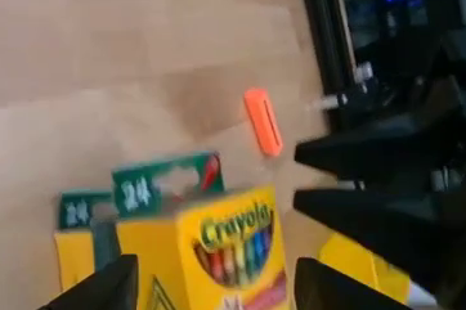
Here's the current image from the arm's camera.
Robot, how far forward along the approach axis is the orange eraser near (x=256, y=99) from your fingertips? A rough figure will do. 10in
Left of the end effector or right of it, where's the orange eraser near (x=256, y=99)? right
